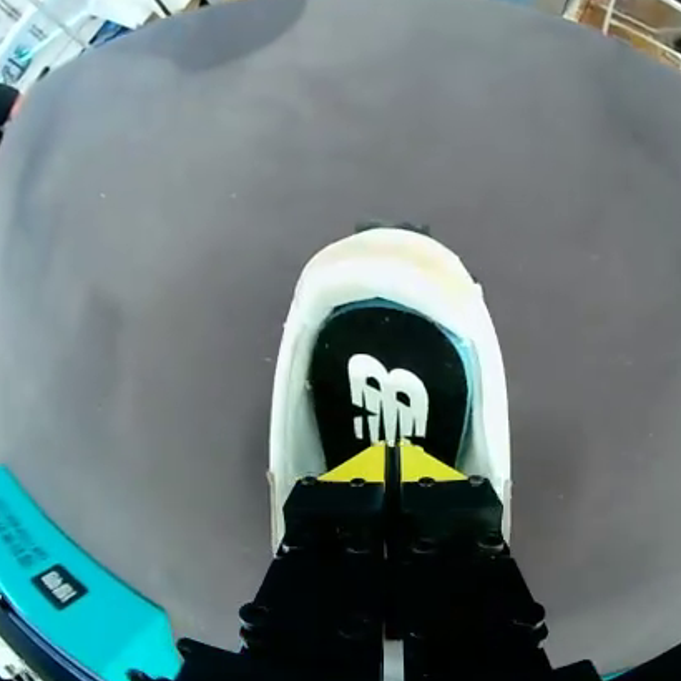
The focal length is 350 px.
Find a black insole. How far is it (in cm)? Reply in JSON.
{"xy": [384, 367], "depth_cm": 12.4}
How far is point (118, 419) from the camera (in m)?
0.209
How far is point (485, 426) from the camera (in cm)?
11.9
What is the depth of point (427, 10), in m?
0.224
